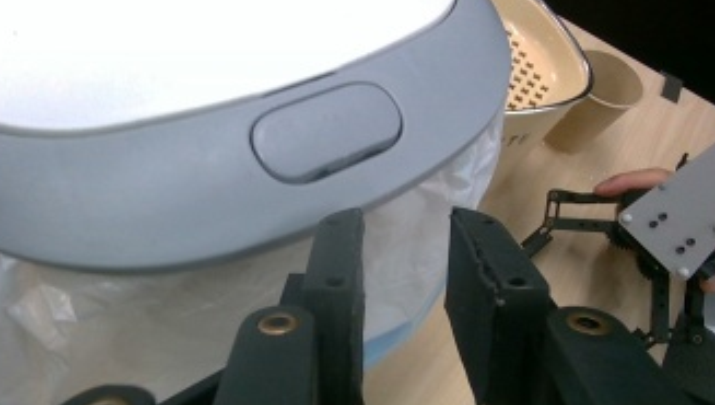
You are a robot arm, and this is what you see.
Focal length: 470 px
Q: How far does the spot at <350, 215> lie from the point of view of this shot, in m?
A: 0.115m
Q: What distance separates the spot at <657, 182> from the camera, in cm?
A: 33.9cm
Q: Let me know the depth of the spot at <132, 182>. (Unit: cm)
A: 10.6cm
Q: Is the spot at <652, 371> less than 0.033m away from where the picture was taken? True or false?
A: False
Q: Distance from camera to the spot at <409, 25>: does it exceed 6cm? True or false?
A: True
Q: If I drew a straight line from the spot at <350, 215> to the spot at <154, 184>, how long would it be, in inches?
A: 1.8in
